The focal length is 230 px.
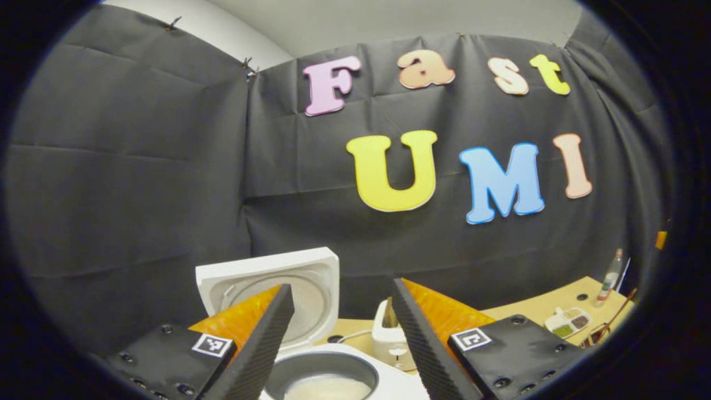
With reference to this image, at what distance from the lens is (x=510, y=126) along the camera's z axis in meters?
0.719

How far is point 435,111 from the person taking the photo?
82.0 centimetres

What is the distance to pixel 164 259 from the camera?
1.862 ft

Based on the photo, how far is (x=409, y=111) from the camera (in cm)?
85.4

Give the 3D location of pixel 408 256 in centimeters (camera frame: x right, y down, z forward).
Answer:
(20.6, 24.6, 82.4)

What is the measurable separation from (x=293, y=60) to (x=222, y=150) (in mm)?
740

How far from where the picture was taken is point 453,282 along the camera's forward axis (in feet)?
2.513

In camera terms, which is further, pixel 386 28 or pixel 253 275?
pixel 386 28

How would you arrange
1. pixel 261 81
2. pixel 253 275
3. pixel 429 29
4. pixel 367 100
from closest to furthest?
1. pixel 253 275
2. pixel 367 100
3. pixel 261 81
4. pixel 429 29

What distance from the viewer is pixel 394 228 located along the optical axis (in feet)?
2.767

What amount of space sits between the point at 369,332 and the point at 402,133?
0.880 meters

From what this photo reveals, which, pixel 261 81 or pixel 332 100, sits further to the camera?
pixel 261 81

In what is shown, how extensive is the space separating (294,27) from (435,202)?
106.65 inches

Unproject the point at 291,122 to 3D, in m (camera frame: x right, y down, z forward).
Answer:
(-0.310, -0.432, 1.011)

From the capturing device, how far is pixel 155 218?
560mm

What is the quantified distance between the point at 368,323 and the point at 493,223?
650 mm

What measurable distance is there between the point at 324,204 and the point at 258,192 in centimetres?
35.7

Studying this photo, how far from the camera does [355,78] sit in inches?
36.92

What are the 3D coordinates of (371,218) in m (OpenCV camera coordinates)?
(0.062, 0.084, 0.869)

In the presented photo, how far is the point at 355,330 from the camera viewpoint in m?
0.730

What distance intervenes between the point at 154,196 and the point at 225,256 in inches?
17.15

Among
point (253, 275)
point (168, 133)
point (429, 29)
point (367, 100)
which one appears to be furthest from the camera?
point (429, 29)
